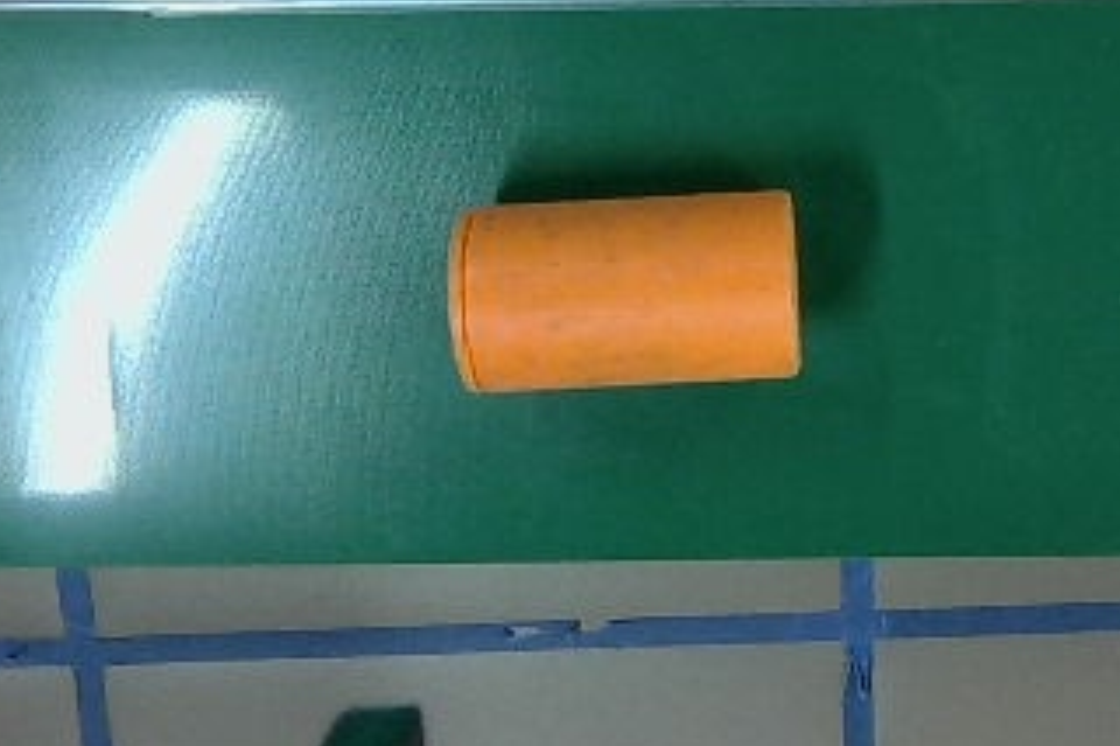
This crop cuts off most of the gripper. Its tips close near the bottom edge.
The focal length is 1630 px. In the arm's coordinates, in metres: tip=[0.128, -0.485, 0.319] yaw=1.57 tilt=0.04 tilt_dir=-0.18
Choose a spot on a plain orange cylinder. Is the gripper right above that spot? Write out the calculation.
Plain orange cylinder: at (600, 292)
Going straight down, the gripper lands at: (847, 226)
Gap right in the picture ≈ -0.059 m
Gap up in the picture ≈ -0.008 m
Picture right, in the arm's axes = (cos(yaw), sin(yaw)) = (cos(1.57), sin(1.57)) = (0.001, 1.000)
Picture up, in the arm's axes = (-sin(yaw), cos(yaw)) = (-1.000, 0.001)
Move = gap right × picture right + gap up × picture up = -0.059 × (0.001, 1.000) + (-0.008) × (-1.000, 0.001) = (0.008, -0.059) m
Target = tip + move = (0.128, -0.485) + (0.008, -0.059) = (0.136, -0.544) m
Length of the move = √(0.008² + (-0.059)²) = 0.060 m
Lined up (within 0.02 m)? 0.060 ≥ 0.02, so no
